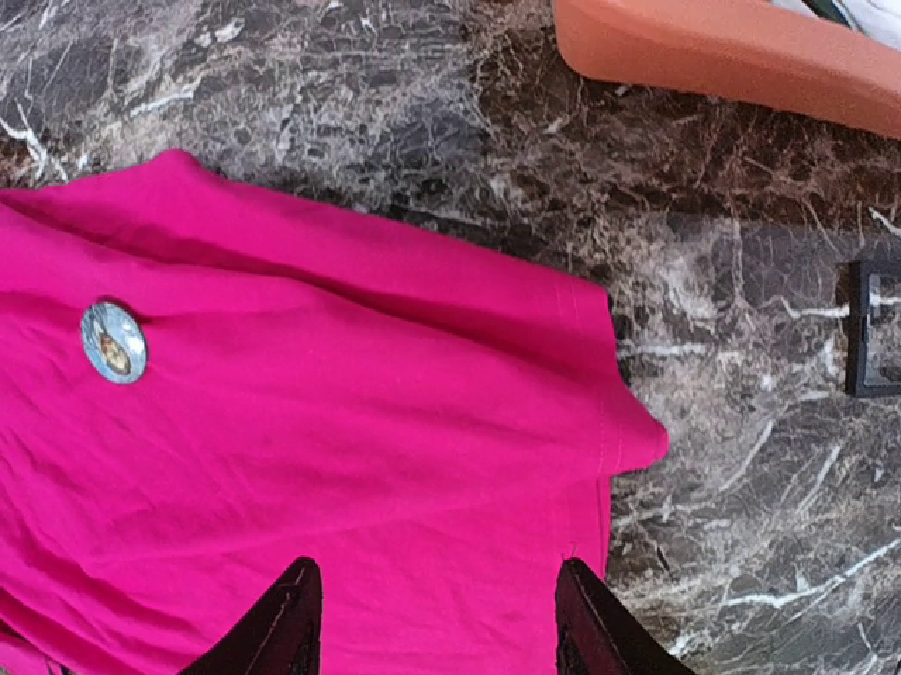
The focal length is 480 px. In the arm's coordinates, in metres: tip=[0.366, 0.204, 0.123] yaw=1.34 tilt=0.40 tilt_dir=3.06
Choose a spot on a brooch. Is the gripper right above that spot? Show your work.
Brooch: pixel (113, 341)
Going straight down, the gripper lands at: (455, 451)
Gap right in the image: about -0.169 m
Gap up in the image: about 0.046 m
Image right, in the arm's axes = (cos(yaw), sin(yaw)) = (cos(1.34), sin(1.34)) = (0.229, 0.973)
Image up, in the arm's axes = (-sin(yaw), cos(yaw)) = (-0.973, 0.229)
Move = gap right * image right + gap up * image up = -0.169 * (0.229, 0.973) + 0.046 * (-0.973, 0.229) = (-0.083, -0.154) m
Goal = tip + move = (0.366, 0.204) + (-0.083, -0.154) = (0.283, 0.050) m
Length of the move = sqrt((-0.083)^2 + (-0.154)^2) = 0.175 m
Lined up (within 0.02 m)? 0.175 >= 0.02, so no
